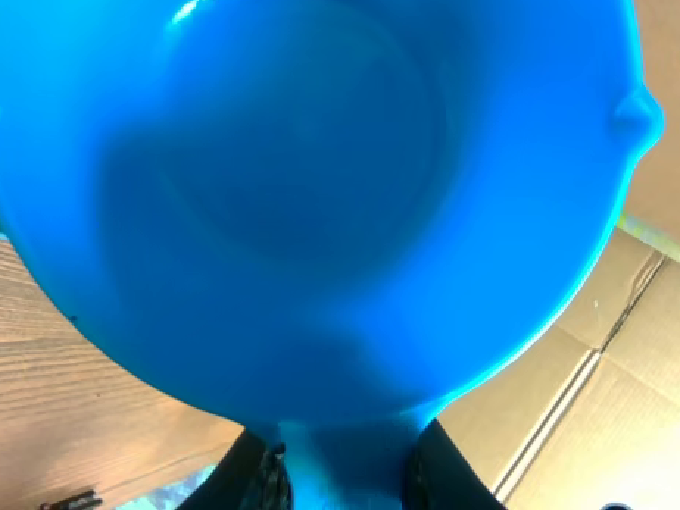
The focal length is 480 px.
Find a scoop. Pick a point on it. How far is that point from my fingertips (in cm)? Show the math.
Where the fingertips would meet: pixel (348, 415), depth ≈ 9.5 cm
Scoop: pixel (303, 166), depth ≈ 10.4 cm
Ahead = object depth − fingertip depth = 10.4 − 9.5 = 0.9 cm
Right of the fingertips ≈ -1.0 cm
Down from the fingertips ≈ -5.1 cm
Distance = √(ahead² + right² + down²) = √(0.9² + (-1.0)² + (-5.1)²) = 5.3 cm
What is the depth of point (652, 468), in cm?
78.0
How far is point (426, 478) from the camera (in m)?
0.063
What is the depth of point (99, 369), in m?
0.426
